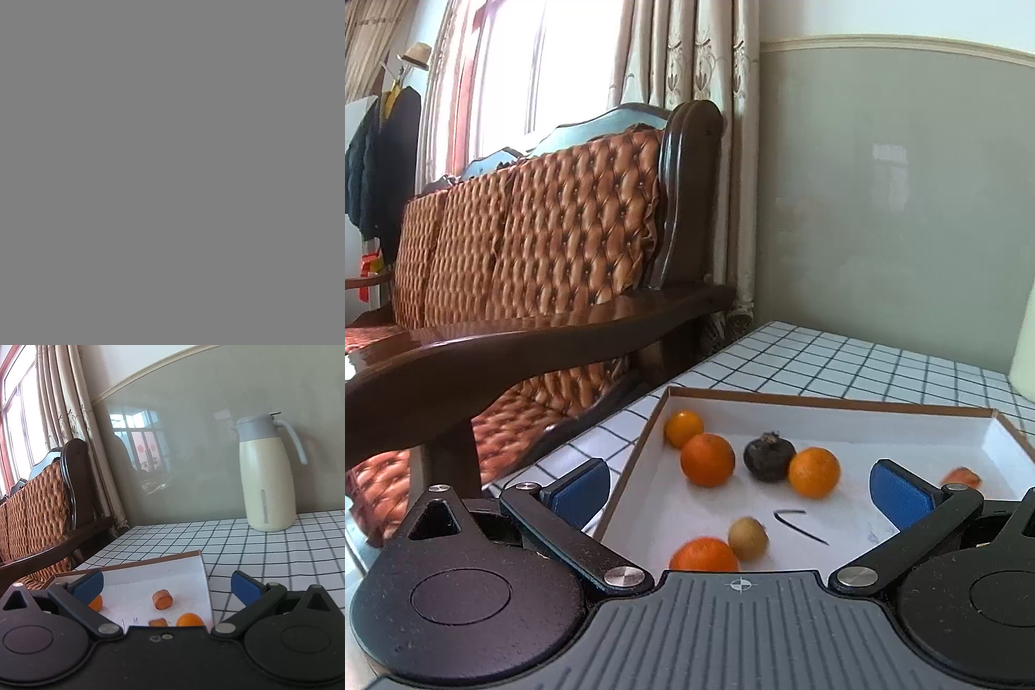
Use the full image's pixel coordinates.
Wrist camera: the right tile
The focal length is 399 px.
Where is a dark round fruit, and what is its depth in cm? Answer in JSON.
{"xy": [769, 456], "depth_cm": 30.5}
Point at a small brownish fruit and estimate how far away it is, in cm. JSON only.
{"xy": [748, 538], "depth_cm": 22.7}
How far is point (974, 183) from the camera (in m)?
0.517
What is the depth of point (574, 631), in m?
0.046
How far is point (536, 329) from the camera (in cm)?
35.4
